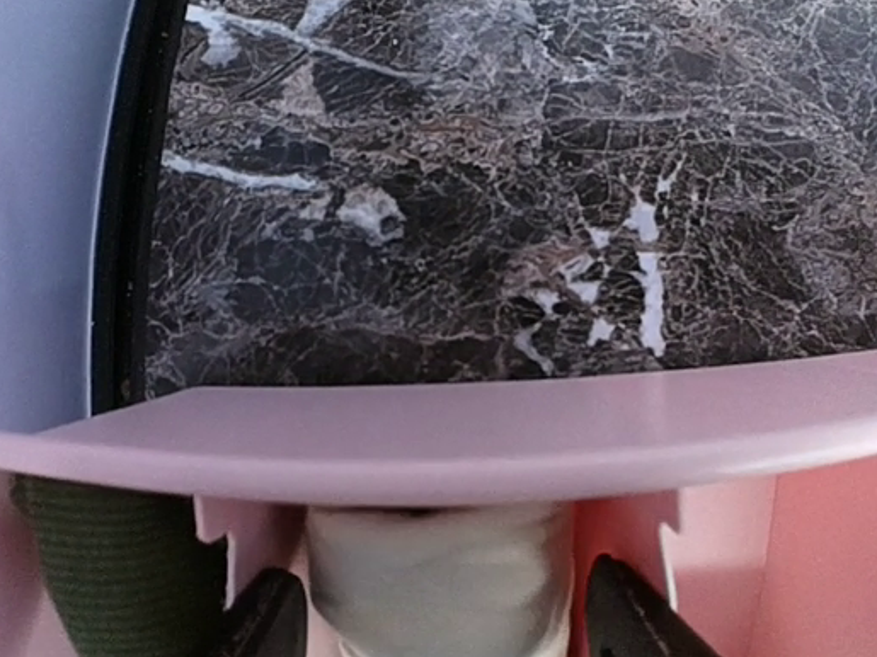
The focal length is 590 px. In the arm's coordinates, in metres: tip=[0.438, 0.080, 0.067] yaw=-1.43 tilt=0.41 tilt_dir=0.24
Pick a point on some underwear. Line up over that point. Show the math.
Underwear: pixel (440, 591)
Spot straight below the gripper: (447, 594)
Gap right in the picture ~ -0.001 m
Gap up in the picture ~ 0.008 m
Picture right, in the arm's axes = (cos(yaw), sin(yaw)) = (cos(-1.43), sin(-1.43)) = (0.140, -0.990)
Picture up, in the arm's axes = (-sin(yaw), cos(yaw)) = (0.990, 0.140)
Move = gap right * picture right + gap up * picture up = -0.001 * (0.140, -0.990) + 0.008 * (0.990, 0.140) = (0.008, 0.002) m
Target = tip + move = (0.438, 0.080) + (0.008, 0.002) = (0.446, 0.082) m
Length of the move = sqrt(0.008**2 + 0.002**2) = 0.008 m
Lined up before the move (within 0.02 m)? 0.008 < 0.02, so yes
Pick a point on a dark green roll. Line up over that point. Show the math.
Dark green roll: pixel (109, 591)
Spot straight below the gripper: (447, 594)
Gap right in the picture ~ -0.056 m
Gap up in the picture ~ 0.004 m
Picture right, in the arm's axes = (cos(yaw), sin(yaw)) = (cos(-1.43), sin(-1.43)) = (0.140, -0.990)
Picture up, in the arm's axes = (-sin(yaw), cos(yaw)) = (0.990, 0.140)
Move = gap right * picture right + gap up * picture up = -0.056 * (0.140, -0.990) + 0.004 * (0.990, 0.140) = (-0.004, 0.056) m
Target = tip + move = (0.438, 0.080) + (-0.004, 0.056) = (0.434, 0.136) m
Length of the move = sqrt((-0.004)**2 + 0.056**2) = 0.056 m
Lined up before the move (within 0.02 m)? 0.056 >= 0.02, so no
